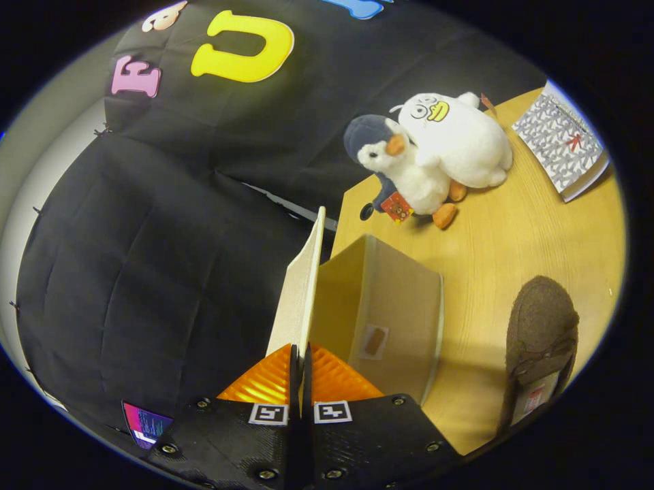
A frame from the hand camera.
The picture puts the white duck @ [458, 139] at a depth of 0.23 m.
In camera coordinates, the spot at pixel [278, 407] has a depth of 0.06 m.
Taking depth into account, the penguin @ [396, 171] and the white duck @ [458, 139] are 0.11 m apart.
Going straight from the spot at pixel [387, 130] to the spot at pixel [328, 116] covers 0.38 m.
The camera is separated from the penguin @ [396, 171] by 0.30 m.
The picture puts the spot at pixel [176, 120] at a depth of 0.59 m.
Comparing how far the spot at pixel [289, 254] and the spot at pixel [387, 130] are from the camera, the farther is the spot at pixel [289, 254].
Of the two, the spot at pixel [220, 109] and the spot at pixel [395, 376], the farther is the spot at pixel [220, 109].
